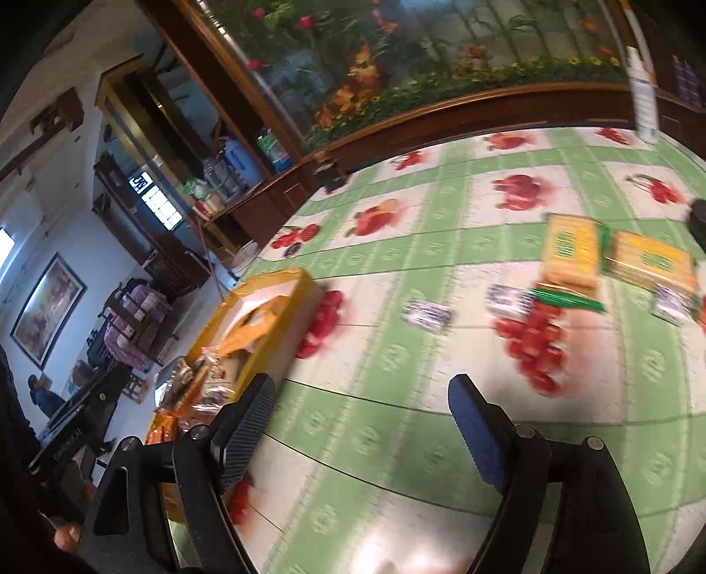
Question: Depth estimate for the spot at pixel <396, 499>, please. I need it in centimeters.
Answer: About 13.4 centimetres from the camera.

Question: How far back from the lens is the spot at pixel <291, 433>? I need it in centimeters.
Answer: It's roughly 20.4 centimetres from the lens.

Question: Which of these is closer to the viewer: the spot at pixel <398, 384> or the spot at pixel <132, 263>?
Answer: the spot at pixel <398, 384>

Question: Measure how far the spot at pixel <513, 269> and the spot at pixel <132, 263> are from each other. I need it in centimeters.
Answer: I get 513.0 centimetres.

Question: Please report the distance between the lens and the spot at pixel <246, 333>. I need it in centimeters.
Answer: Somewhere near 25.7 centimetres.

